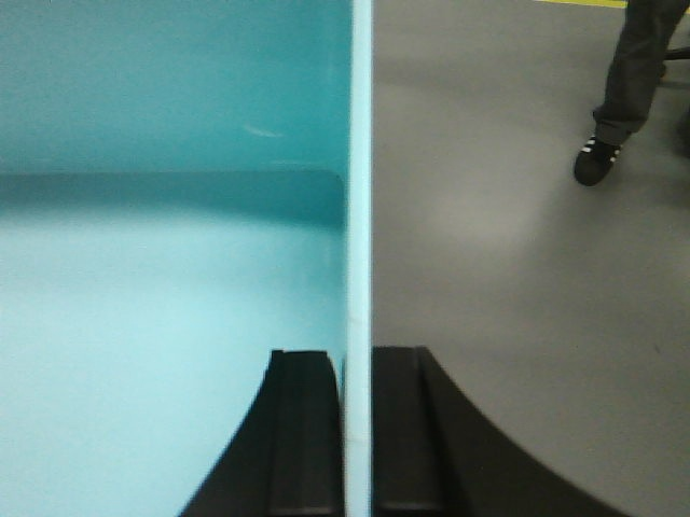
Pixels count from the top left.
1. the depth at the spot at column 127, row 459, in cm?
Roughly 22.1 cm from the viewpoint.
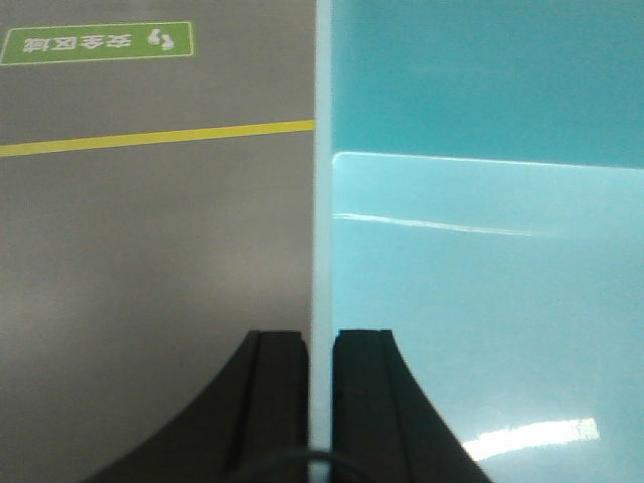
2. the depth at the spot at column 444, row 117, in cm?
Roughly 27.8 cm from the viewpoint.
